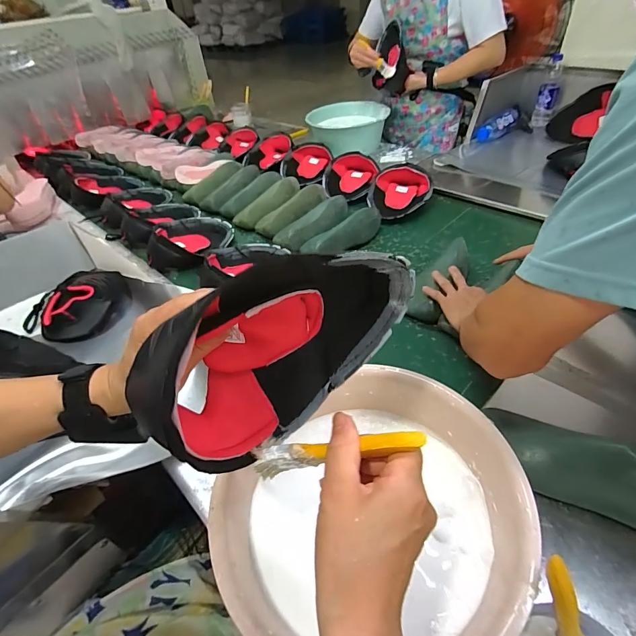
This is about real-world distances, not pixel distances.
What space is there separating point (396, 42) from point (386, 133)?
0.31 meters

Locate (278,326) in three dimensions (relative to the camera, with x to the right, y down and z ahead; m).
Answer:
(-0.032, 0.007, 0.307)

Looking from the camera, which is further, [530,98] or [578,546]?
[530,98]

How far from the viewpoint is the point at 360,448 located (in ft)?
0.86

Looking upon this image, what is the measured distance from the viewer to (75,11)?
1688 mm

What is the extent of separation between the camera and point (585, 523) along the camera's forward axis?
445 mm

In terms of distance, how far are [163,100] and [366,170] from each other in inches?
60.02

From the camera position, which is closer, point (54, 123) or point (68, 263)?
point (68, 263)

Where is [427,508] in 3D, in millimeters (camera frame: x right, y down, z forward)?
(68, 119, 234)

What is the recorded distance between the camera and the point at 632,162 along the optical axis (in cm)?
25.3

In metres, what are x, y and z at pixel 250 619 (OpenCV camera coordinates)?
(-0.055, 0.248, 0.307)

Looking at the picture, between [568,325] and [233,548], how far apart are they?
365 millimetres

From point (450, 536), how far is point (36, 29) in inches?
87.41

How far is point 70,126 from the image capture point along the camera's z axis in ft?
6.01

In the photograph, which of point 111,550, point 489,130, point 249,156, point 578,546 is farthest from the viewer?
point 249,156

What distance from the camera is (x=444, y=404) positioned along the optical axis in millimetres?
452

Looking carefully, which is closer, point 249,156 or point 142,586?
point 142,586

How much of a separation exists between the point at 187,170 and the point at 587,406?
52.17 inches

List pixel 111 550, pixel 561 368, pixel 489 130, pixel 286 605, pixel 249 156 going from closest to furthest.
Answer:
1. pixel 286 605
2. pixel 111 550
3. pixel 561 368
4. pixel 489 130
5. pixel 249 156

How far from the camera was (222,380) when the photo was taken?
1.100 ft

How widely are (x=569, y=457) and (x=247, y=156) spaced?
1.45 meters

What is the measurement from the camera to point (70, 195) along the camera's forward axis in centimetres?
135.8

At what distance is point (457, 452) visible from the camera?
0.46m
